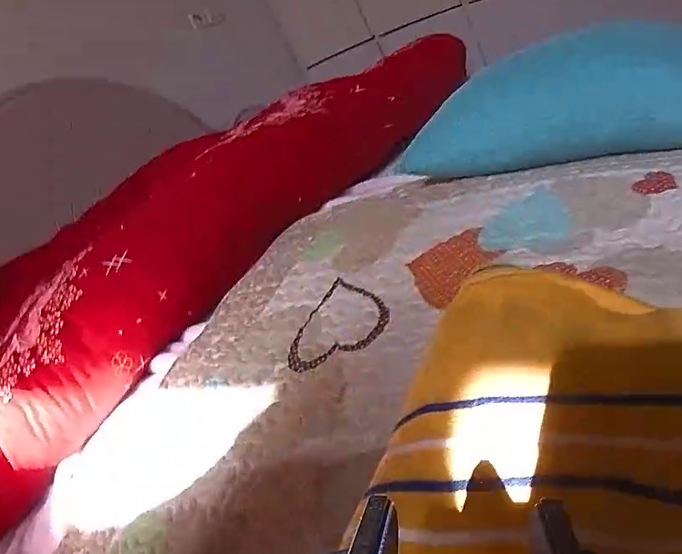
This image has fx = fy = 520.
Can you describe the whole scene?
A yellow fabric item with dark blue and white stripes lies on a light cover decorated with hearts, with a blue cushion-like object and a long red patterned fabric item beside it. Bright patches of light fall across the fabrics, and the tips of a gripper show at the bottom. A pale wall is in the background.
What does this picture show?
It shows a gripper's view of a yellow striped cloth item lying on a heart-patterned cover, with red and blue soft furnishings nearby.
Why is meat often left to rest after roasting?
Resting helps the meat keep more of its juices when it is cut.
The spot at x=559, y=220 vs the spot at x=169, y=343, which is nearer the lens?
the spot at x=559, y=220
